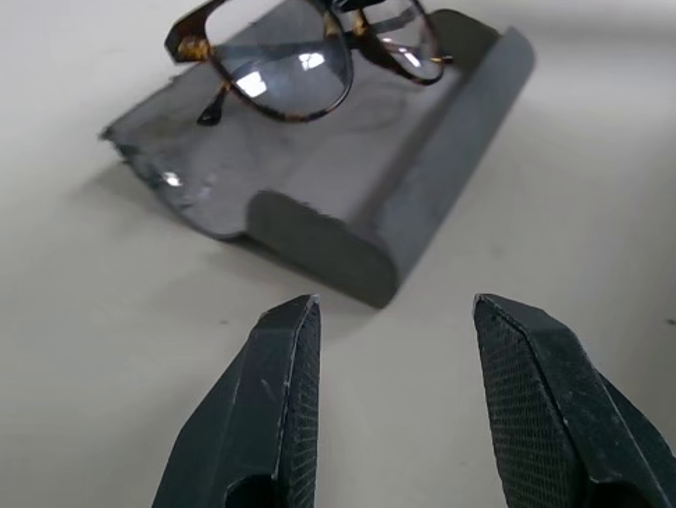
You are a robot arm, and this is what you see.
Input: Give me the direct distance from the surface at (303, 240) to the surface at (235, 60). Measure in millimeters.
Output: ~59 millimeters
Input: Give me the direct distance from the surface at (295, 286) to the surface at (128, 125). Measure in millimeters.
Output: ~93 millimeters
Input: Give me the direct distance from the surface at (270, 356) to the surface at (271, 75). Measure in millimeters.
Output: ~119 millimeters
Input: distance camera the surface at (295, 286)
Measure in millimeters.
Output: ~183 millimeters
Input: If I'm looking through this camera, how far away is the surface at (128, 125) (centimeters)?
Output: ~21.2 centimeters
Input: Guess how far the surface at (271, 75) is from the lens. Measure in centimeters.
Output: ~17.2 centimeters
